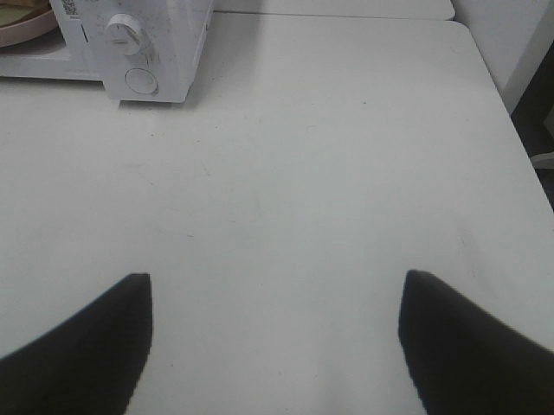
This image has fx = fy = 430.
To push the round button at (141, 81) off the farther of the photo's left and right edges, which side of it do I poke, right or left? left
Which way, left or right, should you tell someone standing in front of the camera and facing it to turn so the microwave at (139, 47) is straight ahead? right
